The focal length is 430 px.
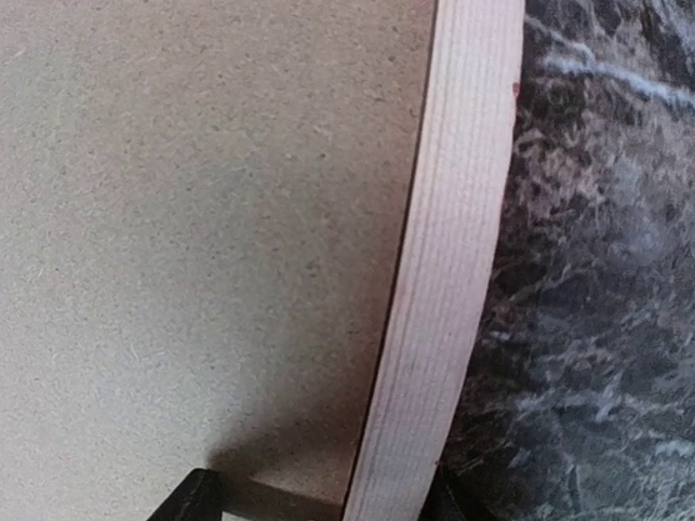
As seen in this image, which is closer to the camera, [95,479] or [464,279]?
[464,279]

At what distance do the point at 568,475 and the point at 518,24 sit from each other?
0.345ft

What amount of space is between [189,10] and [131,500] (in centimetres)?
13.3

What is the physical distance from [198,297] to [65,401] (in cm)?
5.5

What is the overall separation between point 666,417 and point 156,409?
0.132 metres

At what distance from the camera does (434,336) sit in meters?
0.077

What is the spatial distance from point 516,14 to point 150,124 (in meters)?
0.083

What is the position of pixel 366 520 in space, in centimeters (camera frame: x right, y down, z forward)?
(0.5, 5.7, 8.2)

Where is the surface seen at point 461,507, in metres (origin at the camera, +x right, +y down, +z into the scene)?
(0.022, 0.047, 0.070)

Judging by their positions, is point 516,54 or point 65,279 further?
point 65,279

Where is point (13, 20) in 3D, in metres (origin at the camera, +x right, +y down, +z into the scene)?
(-0.101, -0.076, 0.089)

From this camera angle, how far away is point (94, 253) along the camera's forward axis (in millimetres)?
93

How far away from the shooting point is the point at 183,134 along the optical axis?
8.9 cm

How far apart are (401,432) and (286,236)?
0.047 metres

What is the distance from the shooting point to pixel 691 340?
0.271 ft

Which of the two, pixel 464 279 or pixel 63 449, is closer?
pixel 464 279

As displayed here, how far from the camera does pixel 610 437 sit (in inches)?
3.47

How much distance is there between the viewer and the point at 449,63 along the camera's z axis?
0.241ft

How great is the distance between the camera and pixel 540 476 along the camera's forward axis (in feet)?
0.300

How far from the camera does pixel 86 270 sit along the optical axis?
0.093 metres

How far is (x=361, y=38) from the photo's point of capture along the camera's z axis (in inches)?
3.33
